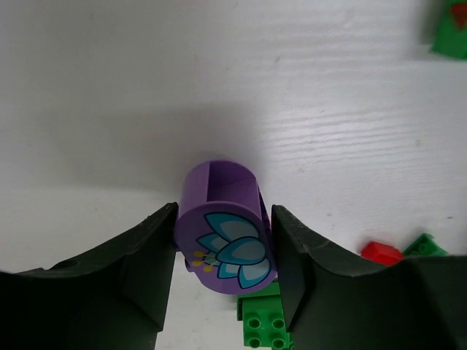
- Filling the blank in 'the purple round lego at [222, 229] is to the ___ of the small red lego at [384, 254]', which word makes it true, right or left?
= left
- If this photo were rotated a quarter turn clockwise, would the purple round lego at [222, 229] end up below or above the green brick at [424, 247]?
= above
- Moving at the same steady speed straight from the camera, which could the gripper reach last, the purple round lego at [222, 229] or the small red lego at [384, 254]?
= the small red lego
